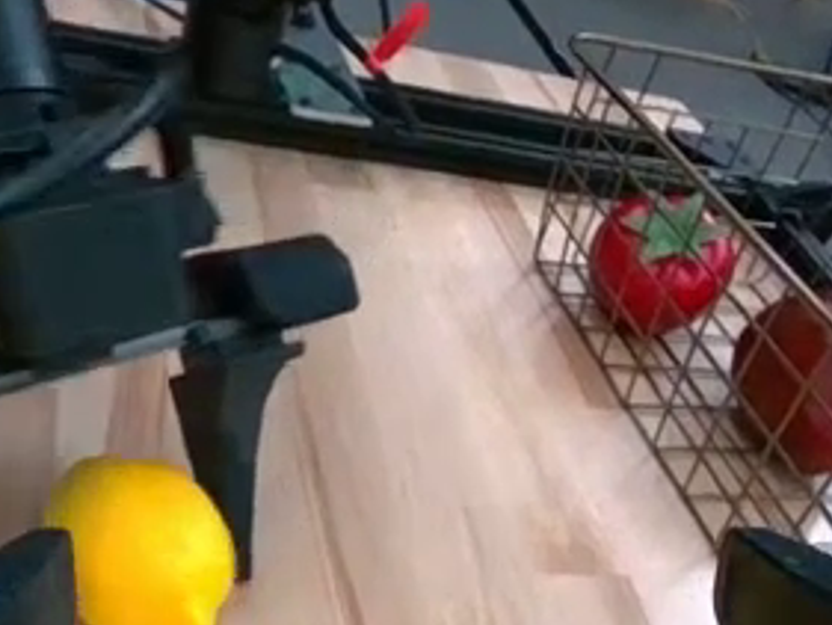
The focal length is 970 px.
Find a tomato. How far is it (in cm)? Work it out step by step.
Position in the image: (667, 247)
Opposite edges: (590, 266), (735, 266)
Span in the image = 735 − 590 = 145 px
Physical span ≈ 7.0 cm
Distance = focal length × physical span ÷ span in the image = 970 × 7.0 ÷ 145 = 46.8 cm
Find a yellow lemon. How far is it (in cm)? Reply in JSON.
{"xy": [152, 552], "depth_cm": 27.9}
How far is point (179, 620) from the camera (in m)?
0.28
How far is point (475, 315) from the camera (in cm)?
48.7
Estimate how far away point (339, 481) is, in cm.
37.7
